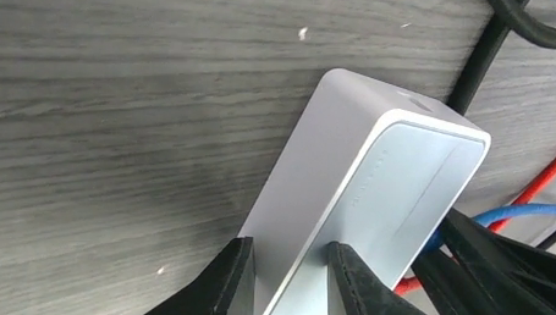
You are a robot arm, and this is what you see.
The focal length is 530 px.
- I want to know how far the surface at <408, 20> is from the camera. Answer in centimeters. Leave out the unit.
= 14.6
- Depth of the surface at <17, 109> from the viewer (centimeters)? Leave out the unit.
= 9.5
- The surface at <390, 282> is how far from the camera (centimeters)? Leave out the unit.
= 18.6
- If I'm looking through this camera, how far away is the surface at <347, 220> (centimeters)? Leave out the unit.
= 14.4
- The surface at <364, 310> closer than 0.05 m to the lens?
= nope
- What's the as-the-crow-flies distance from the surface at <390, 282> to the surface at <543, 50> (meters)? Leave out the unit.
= 0.110
